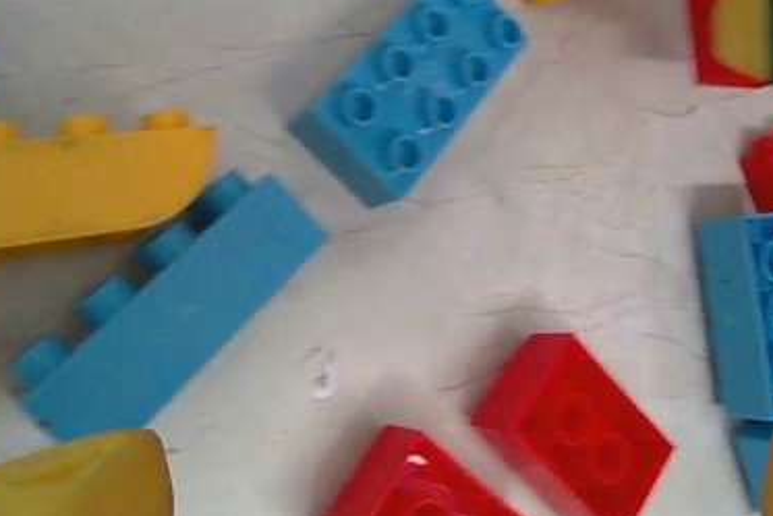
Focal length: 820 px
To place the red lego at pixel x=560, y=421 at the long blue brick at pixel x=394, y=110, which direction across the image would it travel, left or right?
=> left
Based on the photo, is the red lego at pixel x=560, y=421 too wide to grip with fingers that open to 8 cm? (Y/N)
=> N
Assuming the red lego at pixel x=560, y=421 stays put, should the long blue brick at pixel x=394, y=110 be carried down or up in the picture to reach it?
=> down
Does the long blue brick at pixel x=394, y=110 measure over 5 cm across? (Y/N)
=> N
